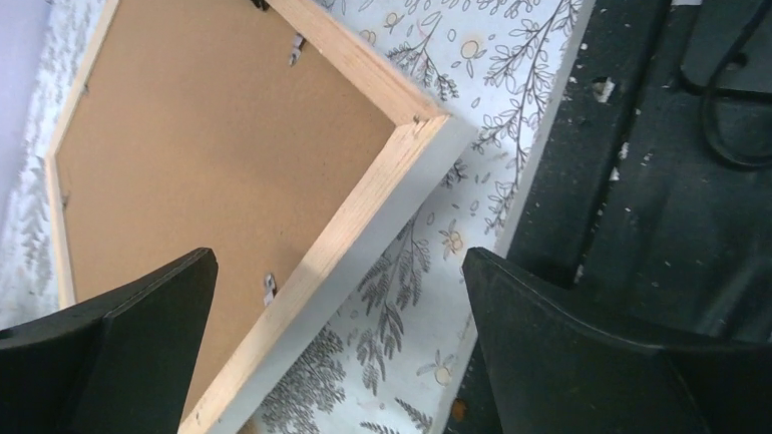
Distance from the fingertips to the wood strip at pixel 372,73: 6.7cm.
